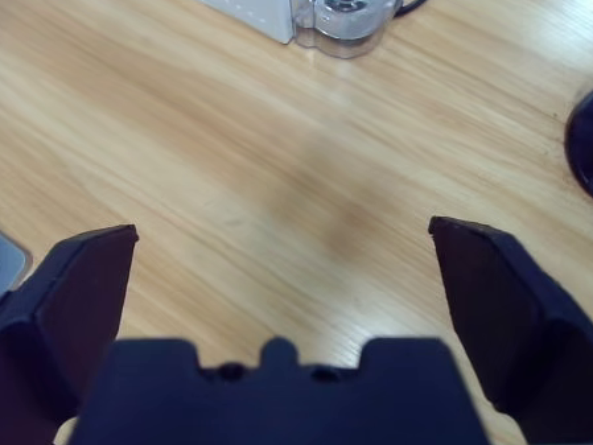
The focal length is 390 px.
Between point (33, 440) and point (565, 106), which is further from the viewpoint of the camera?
point (565, 106)

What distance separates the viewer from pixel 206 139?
1.108 ft

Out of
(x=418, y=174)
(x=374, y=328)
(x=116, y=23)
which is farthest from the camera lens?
(x=116, y=23)

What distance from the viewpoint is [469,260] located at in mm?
102

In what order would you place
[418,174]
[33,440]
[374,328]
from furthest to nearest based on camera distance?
[418,174] → [374,328] → [33,440]

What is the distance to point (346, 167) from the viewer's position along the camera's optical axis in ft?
1.07

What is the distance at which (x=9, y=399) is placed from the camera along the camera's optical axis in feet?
0.22

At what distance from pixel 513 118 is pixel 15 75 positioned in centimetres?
44.0

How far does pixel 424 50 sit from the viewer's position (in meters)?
0.34

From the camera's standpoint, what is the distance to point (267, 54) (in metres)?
0.35

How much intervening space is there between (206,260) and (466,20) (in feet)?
0.97

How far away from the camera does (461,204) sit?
0.32 m

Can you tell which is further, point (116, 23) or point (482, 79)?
point (116, 23)

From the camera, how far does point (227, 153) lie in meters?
0.33

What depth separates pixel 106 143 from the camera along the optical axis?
34.2 centimetres

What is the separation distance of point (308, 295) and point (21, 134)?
0.30 metres

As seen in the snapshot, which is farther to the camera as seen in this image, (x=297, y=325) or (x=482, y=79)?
(x=482, y=79)

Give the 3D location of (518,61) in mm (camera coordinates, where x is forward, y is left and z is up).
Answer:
(336, -181, 131)

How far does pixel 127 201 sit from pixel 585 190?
366 mm

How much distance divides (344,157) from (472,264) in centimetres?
23.6

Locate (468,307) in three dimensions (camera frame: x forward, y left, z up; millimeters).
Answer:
(101, -44, -22)

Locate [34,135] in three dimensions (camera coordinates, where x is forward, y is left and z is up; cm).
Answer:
(34.8, 23.6, 7.9)

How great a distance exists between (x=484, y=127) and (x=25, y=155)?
394 mm
